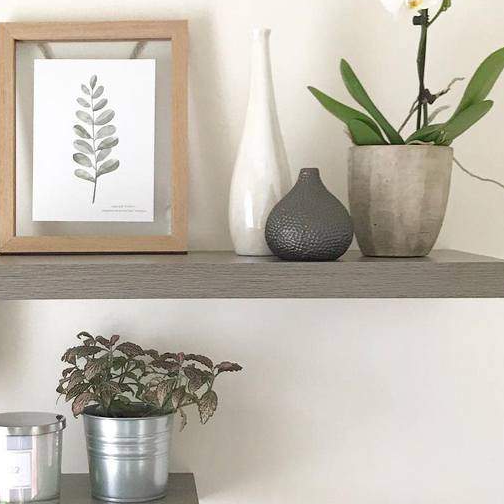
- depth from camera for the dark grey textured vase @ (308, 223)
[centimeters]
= 165.0
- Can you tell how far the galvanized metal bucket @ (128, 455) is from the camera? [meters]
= 1.735
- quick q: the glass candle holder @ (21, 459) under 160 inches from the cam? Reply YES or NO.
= YES.
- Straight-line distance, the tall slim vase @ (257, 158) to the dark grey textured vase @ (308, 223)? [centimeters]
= 12.2
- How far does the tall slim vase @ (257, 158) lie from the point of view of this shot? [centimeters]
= 173.6
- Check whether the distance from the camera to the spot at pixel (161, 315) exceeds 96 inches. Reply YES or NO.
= NO.
